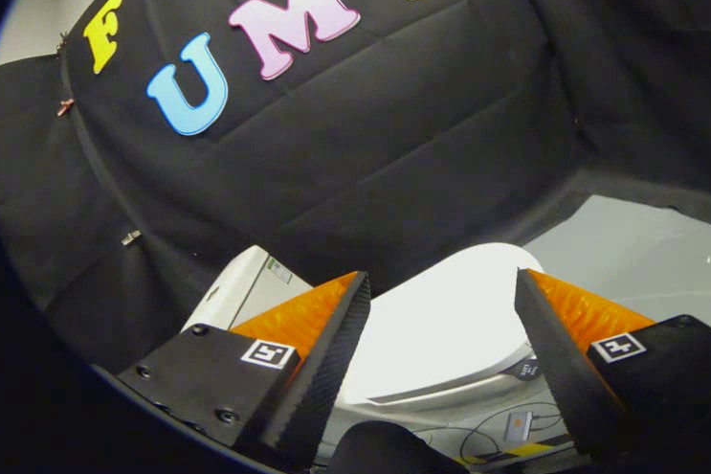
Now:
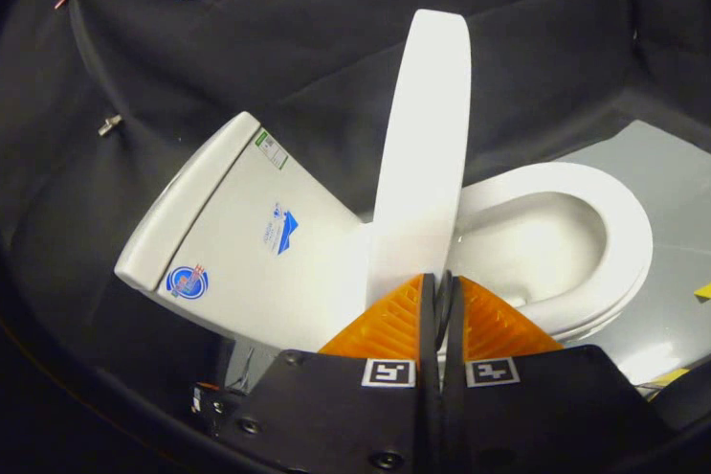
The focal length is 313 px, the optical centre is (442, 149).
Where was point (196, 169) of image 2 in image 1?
[235, 291]
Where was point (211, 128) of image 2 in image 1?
[225, 250]
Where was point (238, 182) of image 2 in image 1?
[264, 298]
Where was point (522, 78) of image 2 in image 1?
[479, 184]
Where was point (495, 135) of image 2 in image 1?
[467, 235]
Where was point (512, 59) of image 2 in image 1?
[466, 171]
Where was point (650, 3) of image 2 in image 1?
[579, 88]
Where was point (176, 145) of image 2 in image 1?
[193, 259]
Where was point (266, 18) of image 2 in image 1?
[257, 160]
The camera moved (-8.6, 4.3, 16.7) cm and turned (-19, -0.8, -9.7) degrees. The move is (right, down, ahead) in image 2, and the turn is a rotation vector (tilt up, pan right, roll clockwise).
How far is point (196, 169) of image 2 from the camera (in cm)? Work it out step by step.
Same point in image 1: (235, 291)
Lens distortion: too large to triangulate
Estimated depth ≈ 26.9 cm
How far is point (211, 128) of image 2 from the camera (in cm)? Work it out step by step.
Same point in image 1: (225, 250)
Lens distortion: too large to triangulate
Estimated depth ≈ 77.3 cm
